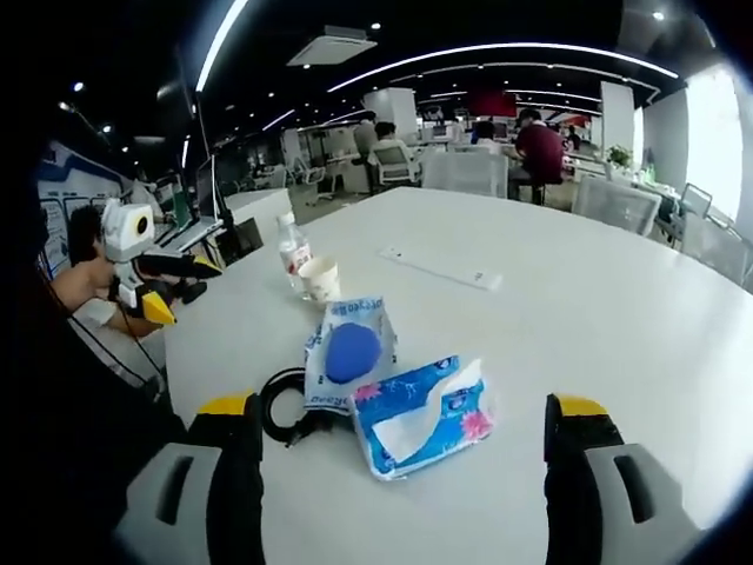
How about the paper cup, does it exceed 80 millimetres across? Format: JSON
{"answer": false}
How far does the camera sit from the tissue pack @ 417,417? Give it in mm. Format: JSON
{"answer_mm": 200}
Between the tissue pack @ 417,417 and the bottle @ 294,246, how far is it? Give it in mm. Format: JSON
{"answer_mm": 365}
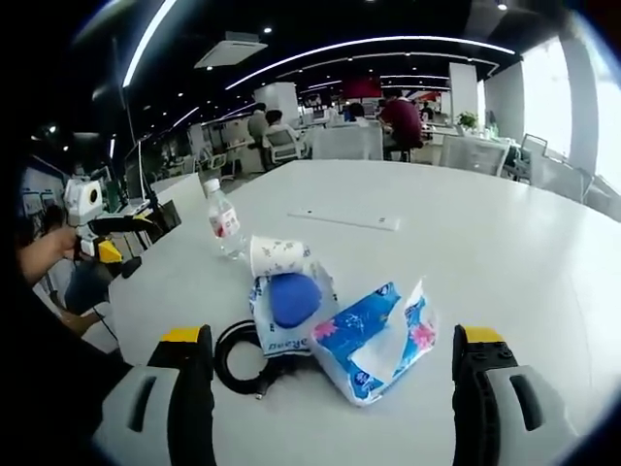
How far does the camera sit from the paper cup? Give it in mm. Format: JSON
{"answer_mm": 314}
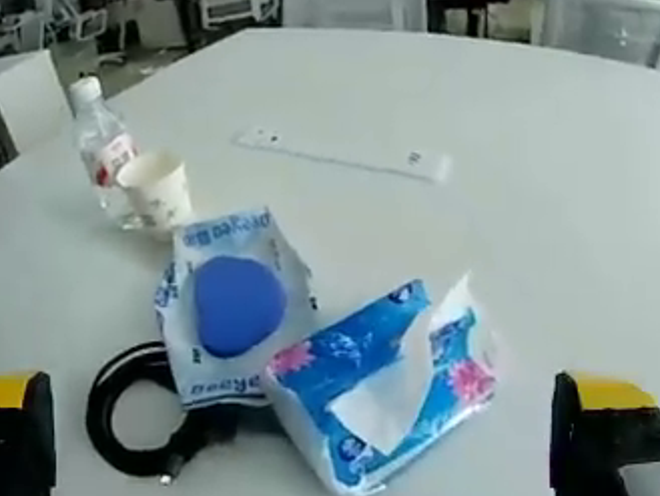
How far does the camera sit from the paper cup? Give it in mm. Format: JSON
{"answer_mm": 429}
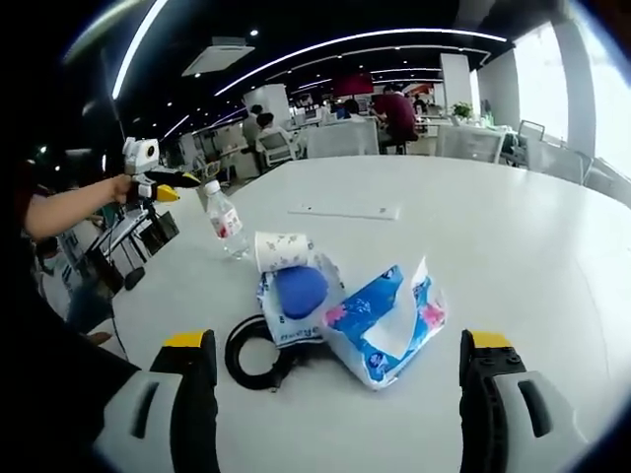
How far does the camera sit from the paper cup? Give it in mm. Format: JSON
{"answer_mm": 325}
